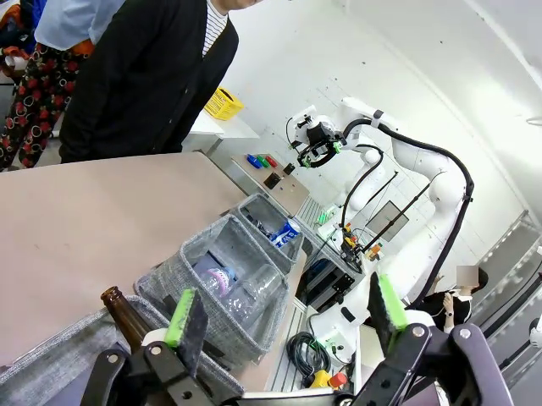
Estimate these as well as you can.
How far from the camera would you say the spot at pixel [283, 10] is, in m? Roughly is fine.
2.75m
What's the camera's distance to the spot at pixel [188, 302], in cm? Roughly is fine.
12cm
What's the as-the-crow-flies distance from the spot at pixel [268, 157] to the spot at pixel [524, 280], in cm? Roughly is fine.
287cm
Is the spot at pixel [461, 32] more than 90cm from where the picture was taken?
yep
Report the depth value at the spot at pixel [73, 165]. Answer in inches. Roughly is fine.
22in
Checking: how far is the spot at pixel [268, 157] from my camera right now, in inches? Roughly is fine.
105in
